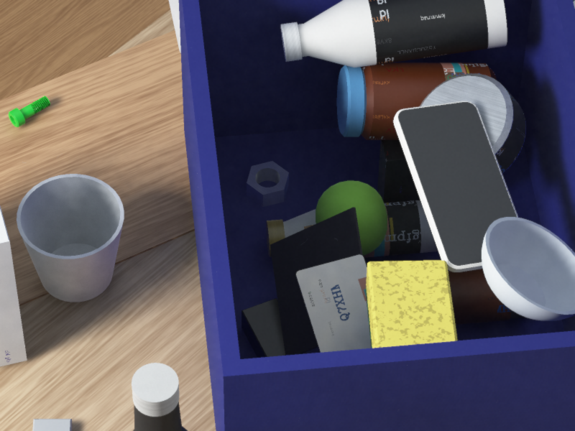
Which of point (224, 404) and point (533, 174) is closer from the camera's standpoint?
point (224, 404)

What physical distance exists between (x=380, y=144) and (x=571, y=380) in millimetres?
347

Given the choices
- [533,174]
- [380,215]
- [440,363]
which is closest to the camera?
[440,363]

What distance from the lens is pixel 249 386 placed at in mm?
1582

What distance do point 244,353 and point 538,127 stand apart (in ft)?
1.008

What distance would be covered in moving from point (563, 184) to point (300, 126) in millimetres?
270

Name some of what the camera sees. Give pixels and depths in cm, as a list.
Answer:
- bottle (396,31): 181.2 cm
- bolt (27,111): 198.1 cm

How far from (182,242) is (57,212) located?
0.358 ft

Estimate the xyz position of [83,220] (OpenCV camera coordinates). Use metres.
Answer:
(-0.167, 0.004, 1.887)

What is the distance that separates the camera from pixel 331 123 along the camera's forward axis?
197.9 centimetres

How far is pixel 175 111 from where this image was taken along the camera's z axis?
6.553 ft

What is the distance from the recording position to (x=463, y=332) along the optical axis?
1.856m

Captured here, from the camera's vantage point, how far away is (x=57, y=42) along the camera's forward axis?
10.245ft

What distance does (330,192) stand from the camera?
182.3 centimetres

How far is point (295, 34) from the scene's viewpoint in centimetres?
182.2

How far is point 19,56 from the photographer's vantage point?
310.6 cm

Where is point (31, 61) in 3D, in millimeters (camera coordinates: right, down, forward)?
(-343, -207, 3101)

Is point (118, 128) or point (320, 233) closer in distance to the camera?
point (320, 233)
